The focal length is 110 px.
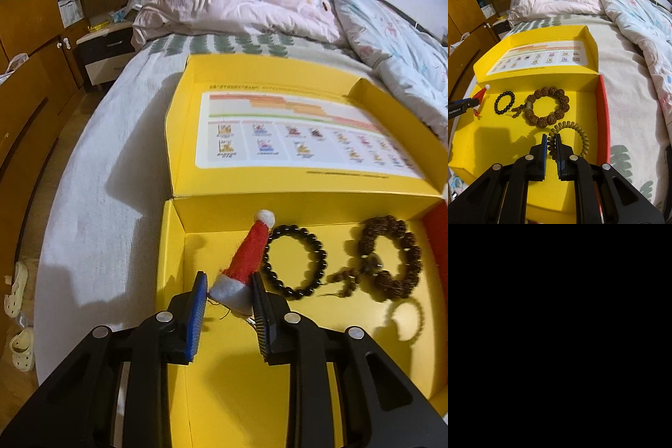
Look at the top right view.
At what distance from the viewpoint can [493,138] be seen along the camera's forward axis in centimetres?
20.4

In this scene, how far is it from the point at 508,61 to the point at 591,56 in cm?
23.6

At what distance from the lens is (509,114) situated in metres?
0.228

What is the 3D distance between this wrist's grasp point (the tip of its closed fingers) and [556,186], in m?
0.092

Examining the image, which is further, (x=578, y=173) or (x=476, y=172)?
(x=476, y=172)

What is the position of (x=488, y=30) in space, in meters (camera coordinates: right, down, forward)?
(-0.947, -1.131, 0.880)

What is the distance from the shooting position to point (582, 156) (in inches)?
5.04

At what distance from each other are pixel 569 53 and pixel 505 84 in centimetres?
18.0

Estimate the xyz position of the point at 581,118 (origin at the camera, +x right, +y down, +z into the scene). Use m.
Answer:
(0.041, 0.012, 0.203)

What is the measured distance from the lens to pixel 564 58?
22.9 centimetres

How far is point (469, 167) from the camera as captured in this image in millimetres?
173

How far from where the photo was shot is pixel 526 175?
0.207ft

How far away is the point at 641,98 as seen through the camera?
20.4cm

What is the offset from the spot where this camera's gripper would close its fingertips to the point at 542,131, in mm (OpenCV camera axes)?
(-22, 1, 69)

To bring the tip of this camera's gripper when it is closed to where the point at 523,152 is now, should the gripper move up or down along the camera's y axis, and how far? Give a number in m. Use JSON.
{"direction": "down", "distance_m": 0.042}

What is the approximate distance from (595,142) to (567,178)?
12.3 cm

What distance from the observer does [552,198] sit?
0.137 m

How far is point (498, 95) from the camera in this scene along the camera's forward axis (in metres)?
0.267

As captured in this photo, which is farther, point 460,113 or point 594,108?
point 594,108

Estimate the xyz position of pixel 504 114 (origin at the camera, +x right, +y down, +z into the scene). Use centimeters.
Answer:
(-13.0, 0.7, 22.9)

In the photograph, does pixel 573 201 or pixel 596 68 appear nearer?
pixel 573 201

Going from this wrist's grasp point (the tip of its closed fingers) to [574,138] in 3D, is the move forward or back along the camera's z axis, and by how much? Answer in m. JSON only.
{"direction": "forward", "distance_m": 0.056}

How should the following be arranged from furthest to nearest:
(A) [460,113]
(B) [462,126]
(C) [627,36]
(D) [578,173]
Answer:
(C) [627,36] > (B) [462,126] > (A) [460,113] > (D) [578,173]

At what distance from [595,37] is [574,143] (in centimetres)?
39.0

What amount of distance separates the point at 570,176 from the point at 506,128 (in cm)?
19.0

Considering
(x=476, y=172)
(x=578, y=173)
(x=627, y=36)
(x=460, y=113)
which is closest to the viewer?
(x=578, y=173)

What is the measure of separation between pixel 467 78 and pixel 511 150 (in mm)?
1027
